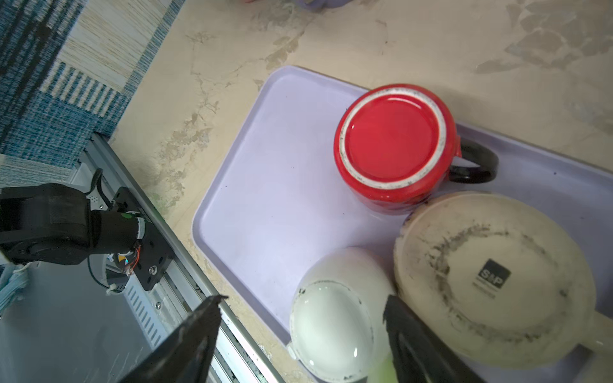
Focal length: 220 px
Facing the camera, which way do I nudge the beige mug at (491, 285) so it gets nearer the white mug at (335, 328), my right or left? right
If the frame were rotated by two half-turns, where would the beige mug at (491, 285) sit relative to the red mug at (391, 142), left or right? right
